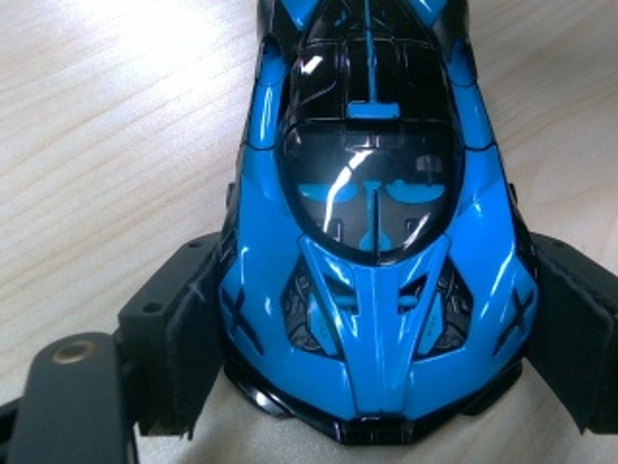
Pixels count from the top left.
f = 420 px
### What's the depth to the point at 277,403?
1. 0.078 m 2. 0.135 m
1.

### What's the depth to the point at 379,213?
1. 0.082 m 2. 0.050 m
1.

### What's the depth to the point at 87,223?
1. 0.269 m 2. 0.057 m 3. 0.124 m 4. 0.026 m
3.

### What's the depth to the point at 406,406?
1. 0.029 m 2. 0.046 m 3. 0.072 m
3.

